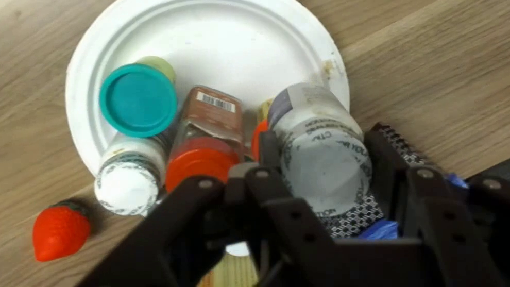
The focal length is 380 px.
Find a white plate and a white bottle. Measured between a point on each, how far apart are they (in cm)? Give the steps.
White plate: at (243, 43), depth ≈ 29.5 cm
White bottle: at (129, 183), depth ≈ 23.9 cm
Difference across the image ≈ 12.1 cm
Depth difference = 29.5 − 23.9 = 5.6 cm
Distance = √(difference across the image² + depth difference²) = √(12.1² + 5.6²) = 13.3 cm
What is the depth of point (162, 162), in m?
0.258
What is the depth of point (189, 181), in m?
0.119
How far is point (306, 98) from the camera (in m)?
0.188
